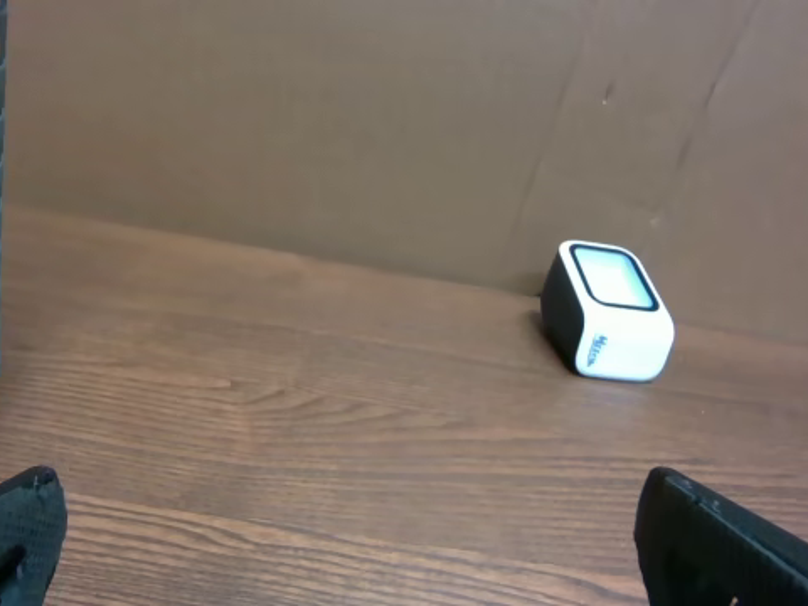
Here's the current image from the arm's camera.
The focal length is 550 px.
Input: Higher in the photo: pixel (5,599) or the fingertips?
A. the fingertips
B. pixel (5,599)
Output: A
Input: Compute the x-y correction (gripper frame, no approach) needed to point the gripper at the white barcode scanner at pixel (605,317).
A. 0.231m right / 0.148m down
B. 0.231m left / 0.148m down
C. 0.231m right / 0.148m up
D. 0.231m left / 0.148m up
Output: A
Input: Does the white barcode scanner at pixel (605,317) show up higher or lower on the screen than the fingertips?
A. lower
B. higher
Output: B
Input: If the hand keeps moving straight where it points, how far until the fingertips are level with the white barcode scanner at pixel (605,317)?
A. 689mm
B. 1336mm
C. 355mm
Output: C
